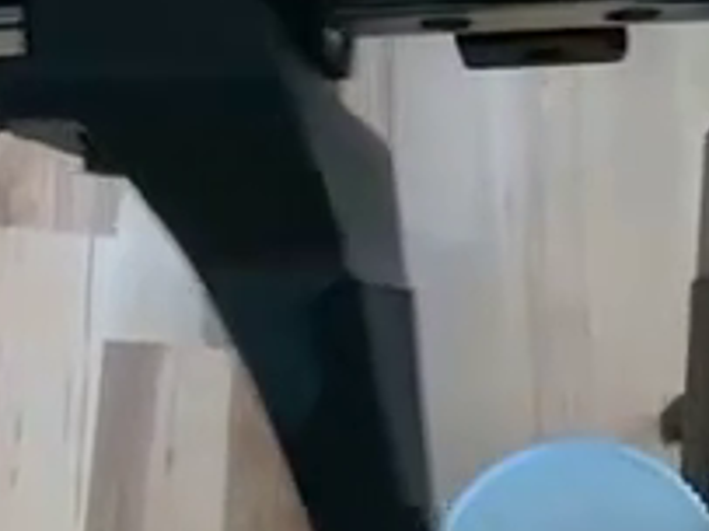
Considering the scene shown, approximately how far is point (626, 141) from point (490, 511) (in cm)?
38.7

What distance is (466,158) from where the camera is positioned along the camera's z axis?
449 mm

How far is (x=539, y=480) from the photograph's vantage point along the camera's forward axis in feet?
0.317

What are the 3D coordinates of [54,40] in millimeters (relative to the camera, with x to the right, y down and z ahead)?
(-29, -22, 118)

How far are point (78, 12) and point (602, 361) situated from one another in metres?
0.332

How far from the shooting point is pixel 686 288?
1.435ft

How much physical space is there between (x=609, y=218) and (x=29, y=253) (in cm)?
21.8

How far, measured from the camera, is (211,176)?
12.5 centimetres

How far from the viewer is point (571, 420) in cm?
41.0

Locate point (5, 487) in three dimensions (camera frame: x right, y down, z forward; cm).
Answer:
(-11.2, 7.3, 37.6)

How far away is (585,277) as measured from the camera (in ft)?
1.423

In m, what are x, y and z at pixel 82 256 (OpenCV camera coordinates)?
(-0.094, -0.002, 0.412)

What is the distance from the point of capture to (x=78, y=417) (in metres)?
0.388

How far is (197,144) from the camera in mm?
123

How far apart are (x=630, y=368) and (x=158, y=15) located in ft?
1.098

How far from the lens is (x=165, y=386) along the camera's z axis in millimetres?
396
